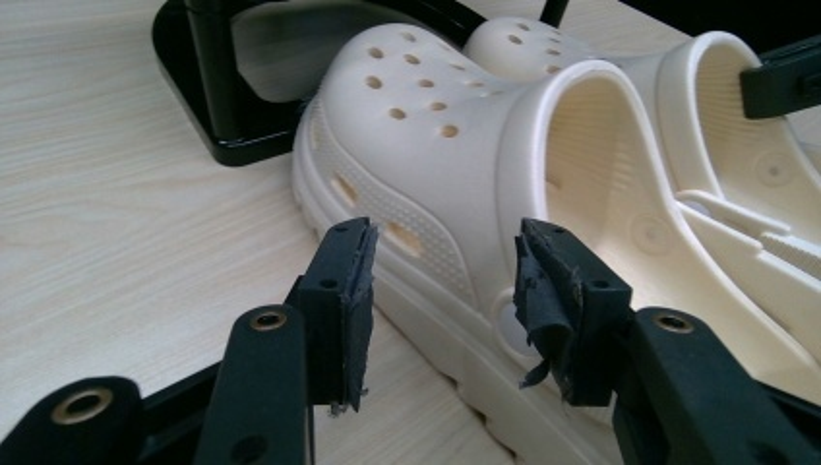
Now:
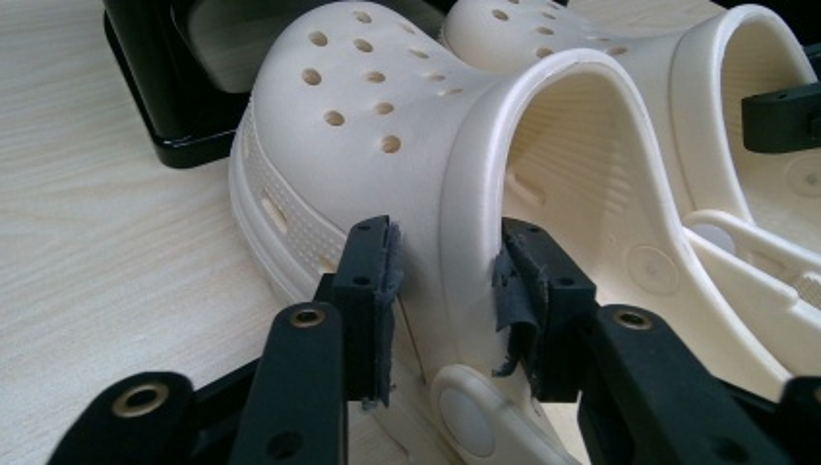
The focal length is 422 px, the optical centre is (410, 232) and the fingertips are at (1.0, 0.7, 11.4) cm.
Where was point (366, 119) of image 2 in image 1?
[425, 114]
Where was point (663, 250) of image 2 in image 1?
[660, 218]
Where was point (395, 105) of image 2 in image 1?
[447, 104]
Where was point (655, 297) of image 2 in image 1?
[653, 257]
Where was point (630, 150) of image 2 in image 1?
[632, 139]
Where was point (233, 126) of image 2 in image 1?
[286, 128]
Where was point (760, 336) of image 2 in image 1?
[735, 279]
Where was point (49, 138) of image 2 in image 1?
[115, 140]
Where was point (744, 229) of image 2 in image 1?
[718, 202]
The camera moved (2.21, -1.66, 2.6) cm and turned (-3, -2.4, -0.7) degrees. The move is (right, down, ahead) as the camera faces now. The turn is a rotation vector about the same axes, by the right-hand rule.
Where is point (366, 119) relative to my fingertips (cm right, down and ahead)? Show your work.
In image 1: (425, 114)
Lens distortion: small
With the camera's turn undone = (425, 114) rotated by (3, 2.4, 0.7) degrees = (445, 90)
Shift in x = 445 - 366 = 79 px
Pixels from centre = 445 - 410 = 35 px
Depth = (focal length × move right - pixels from centre × move ahead) / shift = (422 × 2.21 - 35 × 2.6) / 79 = (932.62 - 91) / 79 = 841.62 / 79 = 10.7 cm
Right of the camera = (x - centre x) × depth / focal length = (366 - 410) × 10.7 / 422 = -1.1 cm
Down from the camera = (y - centre y) × depth / focal length = (119 - 232) × 10.7 / 422 = -2.9 cm
Offset = (right, down, depth) - fingertips = (-1.1, -2.9, 10.7) - (1.0, 0.7, 11.4) = (-2.1, -3.6, -0.7) cm
Would the fingertips close on that exact spot? no
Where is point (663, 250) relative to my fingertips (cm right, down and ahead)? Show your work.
In image 1: (660, 218)
Lens distortion: small
With the camera's turn undone = (660, 218) rotated by (3, 2.4, 0.7) degrees = (686, 198)
Shift in y = 198 - 250 = -52 px
Pixels from centre = 198 - 232 = -34 px
Depth = (focal length × move down - pixels from centre × move ahead) / shift = (422 × (-1.66) - (-34) × 2.6) / (-52) = (-700.52 - (-88.4)) / (-52) = -612.12 / (-52) = 11.8 cm
Right of the camera = (x - centre x) × depth / focal length = (663 - 410) × 11.8 / 422 = 7.1 cm
Down from the camera = (y - centre y) × depth / focal length = (250 - 232) × 11.8 / 422 = 0.5 cm
Offset = (right, down, depth) - fingertips = (7.1, 0.5, 11.8) - (1.0, 0.7, 11.4) = (6.1, -0.2, 0.4) cm
Would the fingertips close on that exact spot? no
